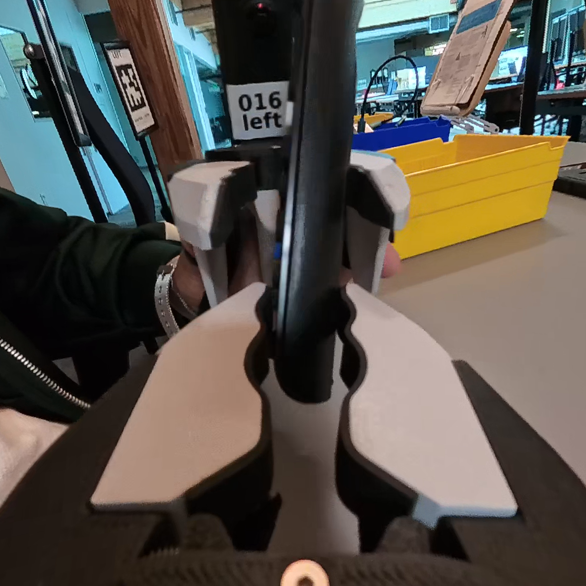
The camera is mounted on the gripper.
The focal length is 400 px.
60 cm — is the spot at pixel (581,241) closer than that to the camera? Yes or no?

Yes

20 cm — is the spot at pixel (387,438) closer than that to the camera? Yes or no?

Yes

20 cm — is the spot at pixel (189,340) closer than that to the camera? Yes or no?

Yes

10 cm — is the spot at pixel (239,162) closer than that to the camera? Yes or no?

No

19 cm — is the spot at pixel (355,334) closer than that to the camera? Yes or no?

Yes

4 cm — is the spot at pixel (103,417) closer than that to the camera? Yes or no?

No

